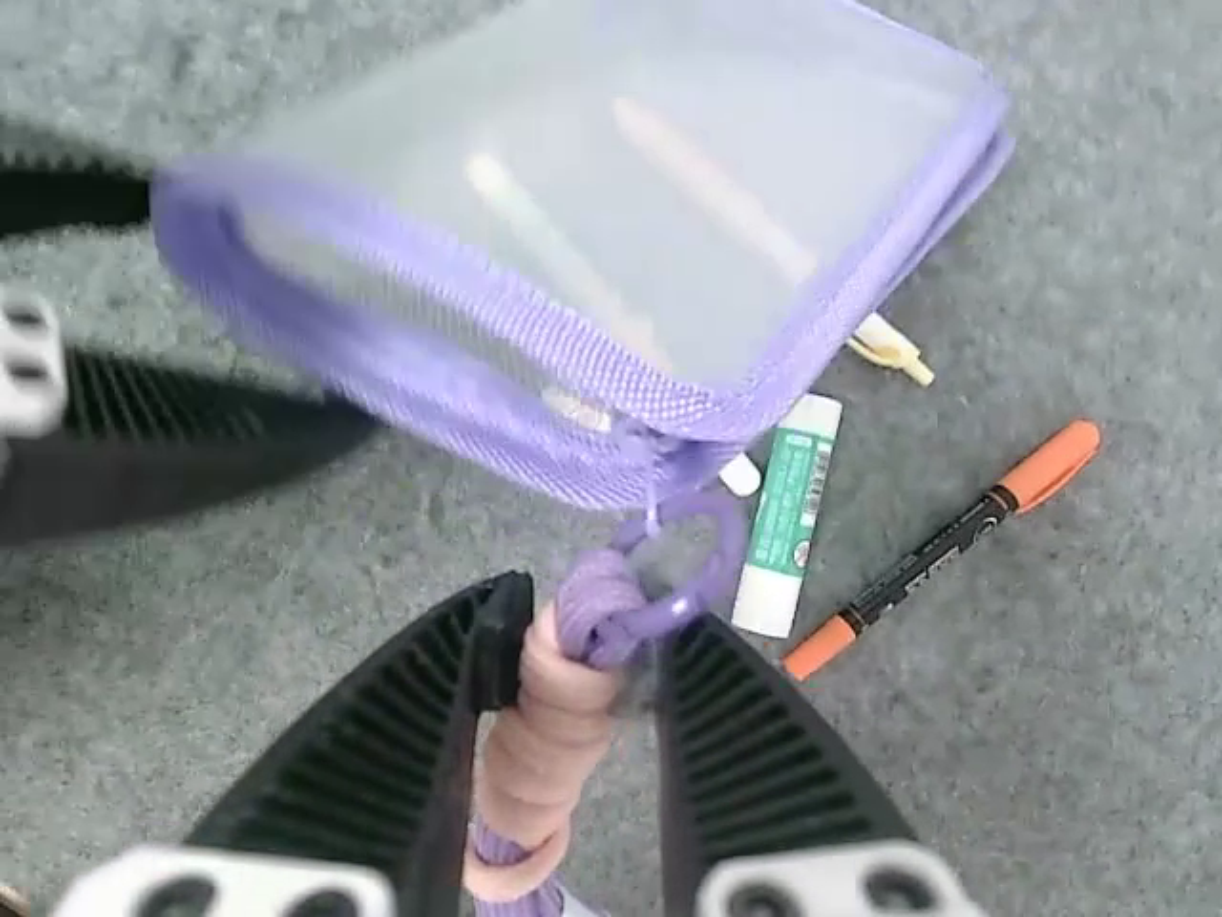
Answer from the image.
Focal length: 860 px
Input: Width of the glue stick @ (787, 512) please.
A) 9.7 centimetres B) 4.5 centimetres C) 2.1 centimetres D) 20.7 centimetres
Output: C
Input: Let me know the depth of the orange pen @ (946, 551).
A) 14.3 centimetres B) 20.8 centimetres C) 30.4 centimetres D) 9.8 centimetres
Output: C
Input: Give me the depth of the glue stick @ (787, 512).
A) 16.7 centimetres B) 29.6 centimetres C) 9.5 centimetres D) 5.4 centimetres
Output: B
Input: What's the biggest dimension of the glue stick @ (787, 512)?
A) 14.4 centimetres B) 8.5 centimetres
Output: B
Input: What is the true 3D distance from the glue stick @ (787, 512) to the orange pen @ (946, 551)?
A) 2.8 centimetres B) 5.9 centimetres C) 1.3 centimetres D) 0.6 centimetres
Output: B
